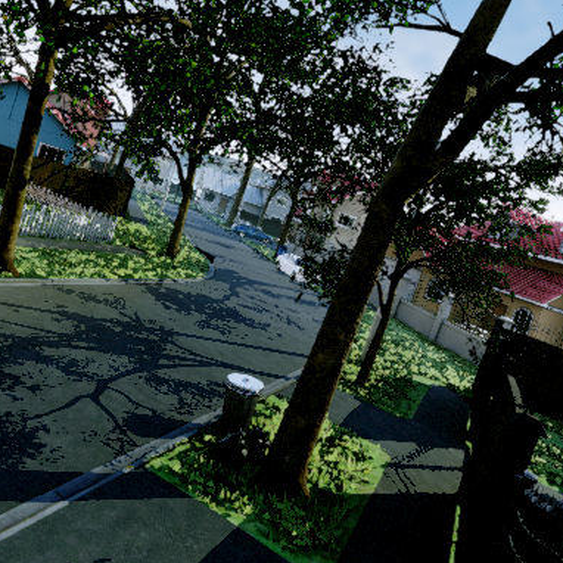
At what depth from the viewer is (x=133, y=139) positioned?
1786 cm

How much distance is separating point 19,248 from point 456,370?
1716cm

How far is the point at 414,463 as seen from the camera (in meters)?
10.0

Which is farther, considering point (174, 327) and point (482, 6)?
point (174, 327)

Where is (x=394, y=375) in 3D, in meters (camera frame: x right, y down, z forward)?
(3.60, 2.95, 16.22)

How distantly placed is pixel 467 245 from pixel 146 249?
1644 centimetres

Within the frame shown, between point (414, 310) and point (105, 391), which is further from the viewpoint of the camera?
point (414, 310)

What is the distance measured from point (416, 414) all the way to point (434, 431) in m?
0.76

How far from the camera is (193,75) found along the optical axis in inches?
370

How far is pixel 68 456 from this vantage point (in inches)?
254

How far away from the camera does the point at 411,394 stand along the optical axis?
1470 cm

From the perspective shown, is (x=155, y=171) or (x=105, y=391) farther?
(x=155, y=171)

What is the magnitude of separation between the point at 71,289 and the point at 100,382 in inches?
214

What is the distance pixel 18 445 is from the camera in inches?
246

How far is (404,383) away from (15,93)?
3351 centimetres

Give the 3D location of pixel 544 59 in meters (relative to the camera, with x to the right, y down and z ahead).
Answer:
(2.94, -2.51, 5.29)

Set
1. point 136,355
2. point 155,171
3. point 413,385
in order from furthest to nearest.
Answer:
point 155,171, point 413,385, point 136,355

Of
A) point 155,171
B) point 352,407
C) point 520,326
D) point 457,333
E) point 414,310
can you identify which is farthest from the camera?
point 520,326

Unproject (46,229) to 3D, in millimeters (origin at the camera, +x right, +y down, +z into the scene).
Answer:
(-9659, -2151, 18497)

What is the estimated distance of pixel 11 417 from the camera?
22.0 feet

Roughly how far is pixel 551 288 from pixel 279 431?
28.5 meters

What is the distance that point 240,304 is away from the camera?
18692 mm

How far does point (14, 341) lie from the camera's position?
8.88 metres
